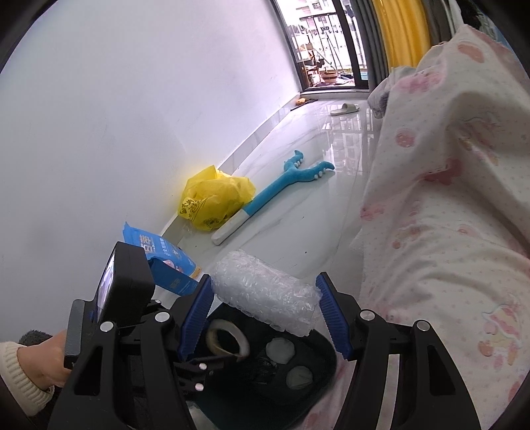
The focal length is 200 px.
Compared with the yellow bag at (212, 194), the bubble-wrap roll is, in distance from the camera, closer.
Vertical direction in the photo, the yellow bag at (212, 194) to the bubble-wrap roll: down.
